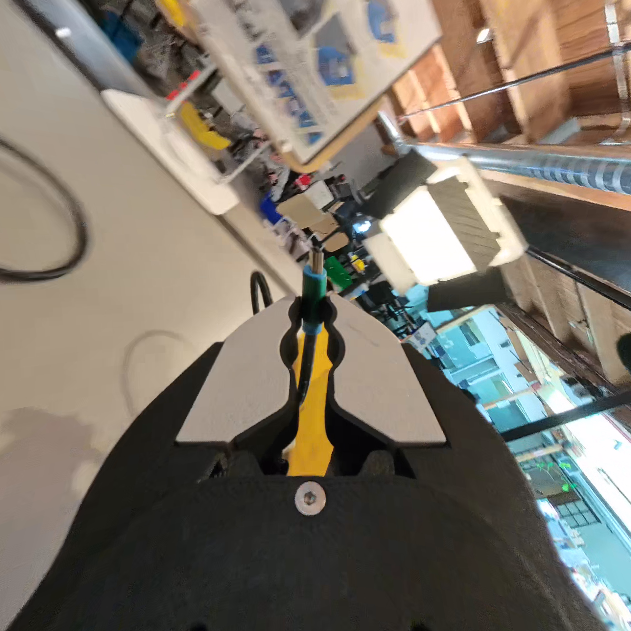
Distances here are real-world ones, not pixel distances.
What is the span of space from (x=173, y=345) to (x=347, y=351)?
23.6 centimetres

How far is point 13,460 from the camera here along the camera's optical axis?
0.15m

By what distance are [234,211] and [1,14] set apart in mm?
345

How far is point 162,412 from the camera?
70 mm

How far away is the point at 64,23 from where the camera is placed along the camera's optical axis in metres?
0.41

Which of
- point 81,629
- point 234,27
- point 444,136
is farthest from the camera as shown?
point 444,136

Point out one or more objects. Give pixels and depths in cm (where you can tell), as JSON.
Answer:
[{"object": "white cable", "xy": [156, 332]}, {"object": "lit lamp panel", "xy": [433, 235], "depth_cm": 57.2}]

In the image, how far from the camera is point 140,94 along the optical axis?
0.49 metres

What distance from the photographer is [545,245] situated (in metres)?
2.72

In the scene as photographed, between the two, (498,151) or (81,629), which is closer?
(81,629)

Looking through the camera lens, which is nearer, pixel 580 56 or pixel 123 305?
pixel 123 305

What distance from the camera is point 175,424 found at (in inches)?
2.66

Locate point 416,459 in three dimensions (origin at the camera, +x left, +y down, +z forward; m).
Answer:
(-0.023, 0.033, 0.060)

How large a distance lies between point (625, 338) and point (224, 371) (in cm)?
158.9

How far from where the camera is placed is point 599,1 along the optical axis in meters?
1.93

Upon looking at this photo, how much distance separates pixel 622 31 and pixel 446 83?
3.45m

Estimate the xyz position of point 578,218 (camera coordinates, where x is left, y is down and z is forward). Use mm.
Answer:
(-2466, -912, 2485)

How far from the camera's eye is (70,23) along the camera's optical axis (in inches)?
16.53
